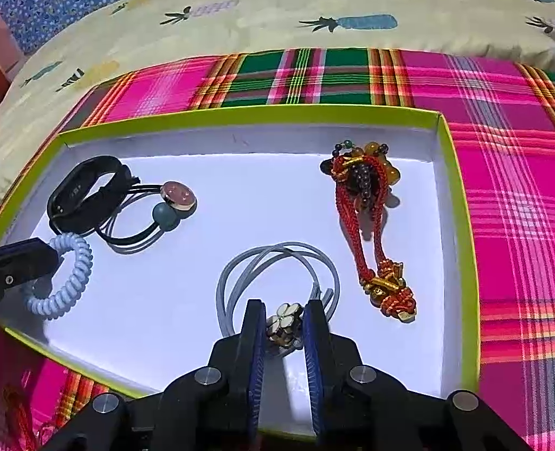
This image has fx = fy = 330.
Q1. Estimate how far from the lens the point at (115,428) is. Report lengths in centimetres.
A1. I'd estimate 5.4 centimetres.

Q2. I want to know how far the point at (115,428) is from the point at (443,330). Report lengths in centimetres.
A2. I'd say 12.1 centimetres.

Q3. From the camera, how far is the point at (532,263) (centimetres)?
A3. Roughly 12.6 centimetres.

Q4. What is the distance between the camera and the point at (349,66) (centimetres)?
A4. Roughly 24.7 centimetres from the viewpoint.

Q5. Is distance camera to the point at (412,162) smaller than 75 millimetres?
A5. no

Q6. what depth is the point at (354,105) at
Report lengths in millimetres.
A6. 163 millimetres or so.

